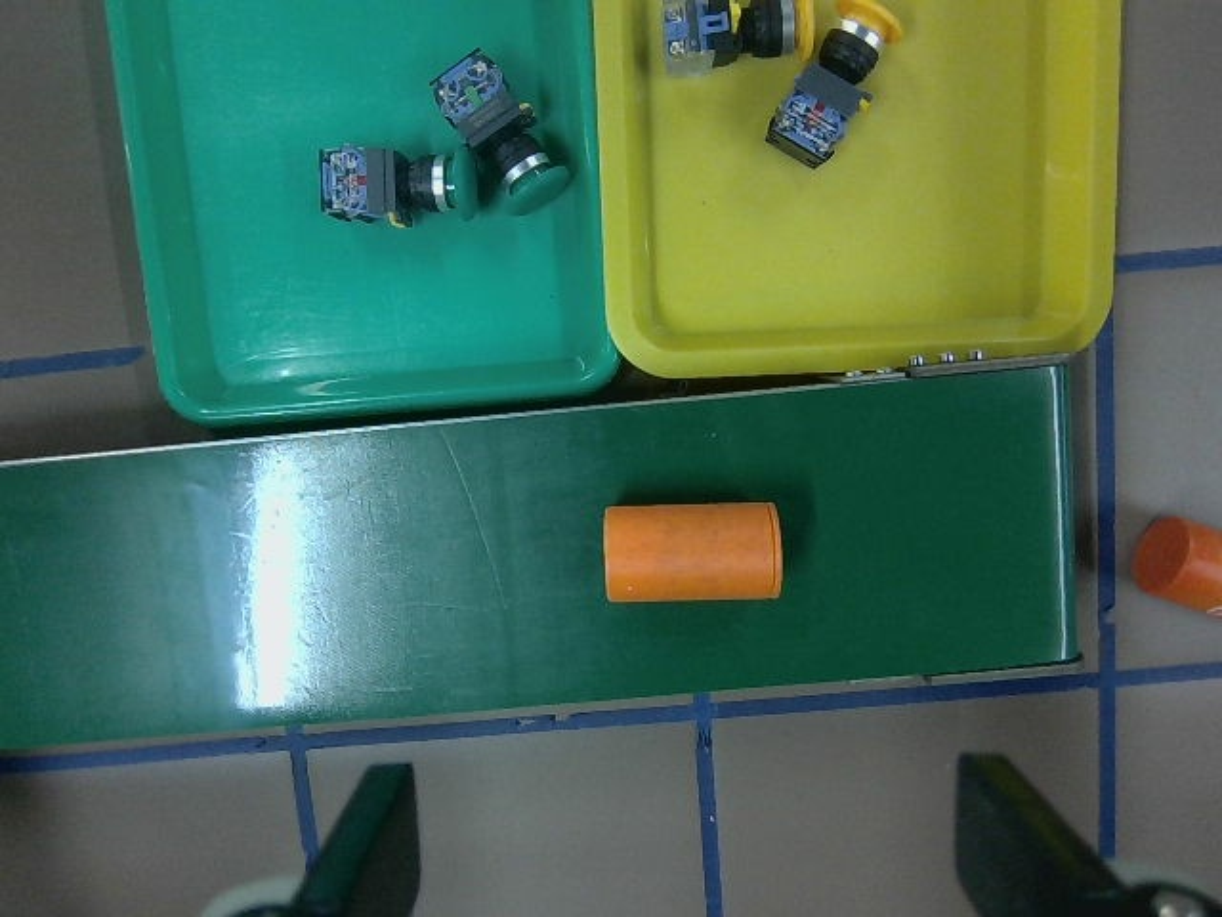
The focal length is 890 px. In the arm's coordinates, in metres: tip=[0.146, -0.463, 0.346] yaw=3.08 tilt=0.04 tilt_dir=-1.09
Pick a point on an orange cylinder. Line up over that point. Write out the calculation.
Orange cylinder: pixel (697, 553)
Where the gripper would land: (655, 543)
Gap right in the picture ≈ 0.020 m
Gap up in the picture ≈ -0.005 m
Picture right, in the arm's axes = (cos(yaw), sin(yaw)) = (cos(3.08), sin(3.08)) = (-0.998, 0.062)
Picture up, in the arm's axes = (-sin(yaw), cos(yaw)) = (-0.062, -0.998)
Move = gap right × picture right + gap up × picture up = 0.020 × (-0.998, 0.062) + (-0.005) × (-0.062, -0.998) = (-0.020, 0.006) m
New position = tip + move = (0.146, -0.463) + (-0.020, 0.006) = (0.126, -0.457) m
Length of the move = √((-0.020)² + 0.006²) = 0.021 m
Lined up before moving (within 0.02 m)? 0.021 ≥ 0.02, so no
